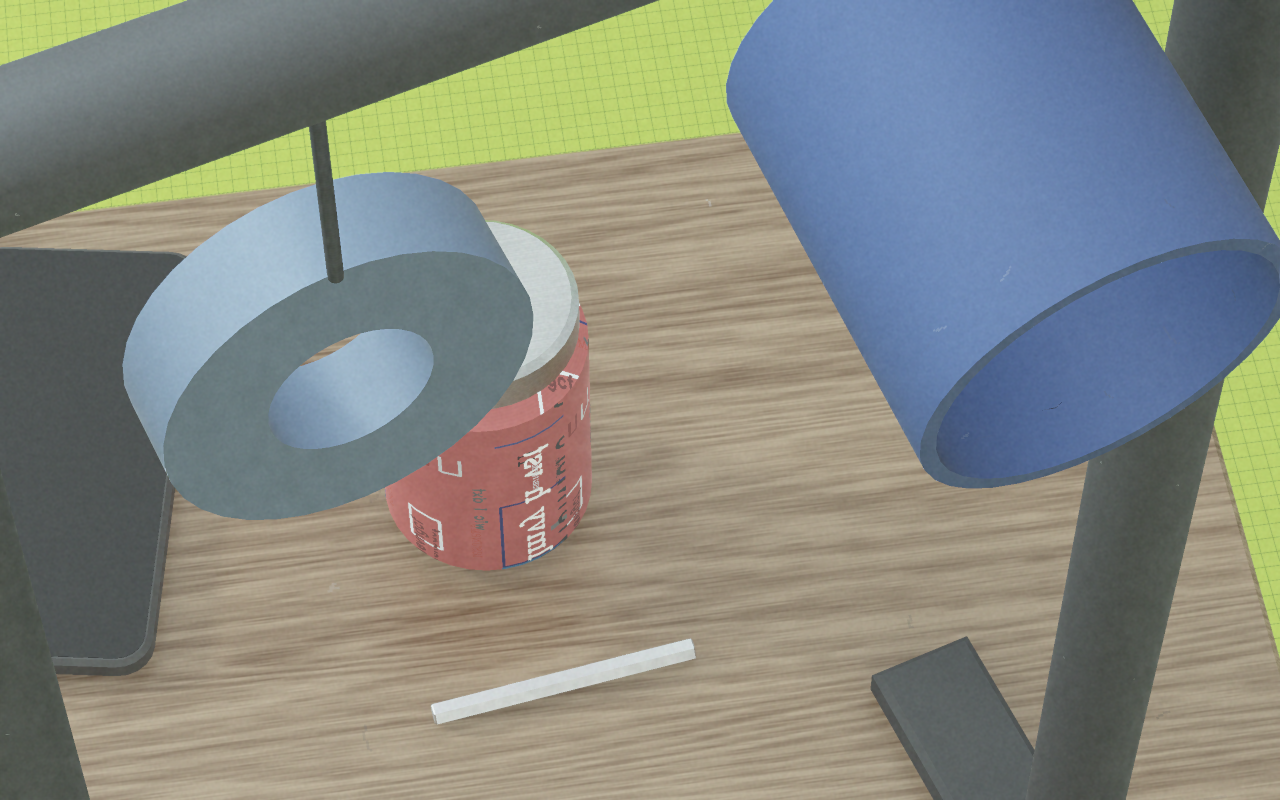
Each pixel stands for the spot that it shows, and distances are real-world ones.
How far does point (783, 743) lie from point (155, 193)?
1082 millimetres

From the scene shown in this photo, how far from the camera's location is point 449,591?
1053 mm

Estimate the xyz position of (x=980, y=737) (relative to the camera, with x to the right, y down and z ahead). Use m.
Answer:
(0.094, 0.093, 1.013)

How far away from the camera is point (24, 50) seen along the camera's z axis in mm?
2097

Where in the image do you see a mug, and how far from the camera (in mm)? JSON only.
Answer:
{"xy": [1009, 219], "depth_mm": 587}

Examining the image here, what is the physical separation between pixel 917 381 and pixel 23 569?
16.2 cm

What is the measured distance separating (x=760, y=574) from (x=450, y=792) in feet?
0.37

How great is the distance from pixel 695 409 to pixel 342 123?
3.314 feet

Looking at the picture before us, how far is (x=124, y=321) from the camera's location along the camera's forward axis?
1.09m

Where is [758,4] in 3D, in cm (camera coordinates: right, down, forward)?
(6.8, -22.8, 211.6)

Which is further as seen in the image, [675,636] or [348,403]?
[675,636]

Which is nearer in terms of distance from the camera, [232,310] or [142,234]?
[232,310]

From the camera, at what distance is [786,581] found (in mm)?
1055

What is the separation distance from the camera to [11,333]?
3.586ft

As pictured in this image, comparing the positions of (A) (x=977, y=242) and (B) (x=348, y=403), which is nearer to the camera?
(A) (x=977, y=242)

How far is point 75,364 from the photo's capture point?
1.09 m

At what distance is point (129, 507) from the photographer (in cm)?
105.9

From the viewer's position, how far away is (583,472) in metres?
1.04
